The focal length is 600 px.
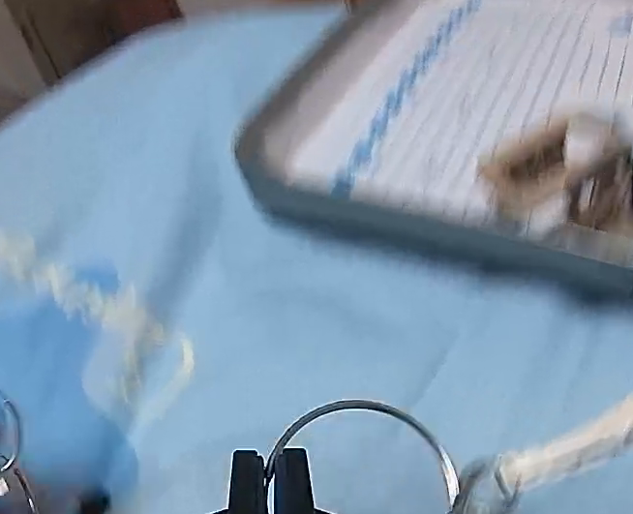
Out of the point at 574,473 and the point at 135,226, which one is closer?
the point at 574,473

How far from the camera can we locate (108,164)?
0.347 metres

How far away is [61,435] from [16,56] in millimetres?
2415

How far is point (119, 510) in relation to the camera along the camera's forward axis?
201 millimetres

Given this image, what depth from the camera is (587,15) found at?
1.074ft

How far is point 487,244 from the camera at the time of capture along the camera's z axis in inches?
8.68

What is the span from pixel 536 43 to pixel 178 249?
23.5 cm

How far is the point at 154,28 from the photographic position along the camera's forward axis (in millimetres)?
1658

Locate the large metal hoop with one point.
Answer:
(364, 429)

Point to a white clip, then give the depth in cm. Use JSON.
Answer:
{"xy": [582, 443], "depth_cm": 16.9}

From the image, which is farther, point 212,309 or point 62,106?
point 62,106

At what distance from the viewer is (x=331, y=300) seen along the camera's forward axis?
0.825 feet

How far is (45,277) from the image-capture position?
0.986ft

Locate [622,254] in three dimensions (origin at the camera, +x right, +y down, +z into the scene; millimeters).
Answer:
(102, -3, 180)

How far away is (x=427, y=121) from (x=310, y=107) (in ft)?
0.214

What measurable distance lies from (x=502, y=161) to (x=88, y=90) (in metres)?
0.380

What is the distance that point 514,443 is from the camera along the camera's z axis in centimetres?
18.1

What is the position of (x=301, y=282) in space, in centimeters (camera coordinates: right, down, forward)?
(-0.7, 1.1, 26.4)

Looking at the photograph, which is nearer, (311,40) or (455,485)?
(455,485)
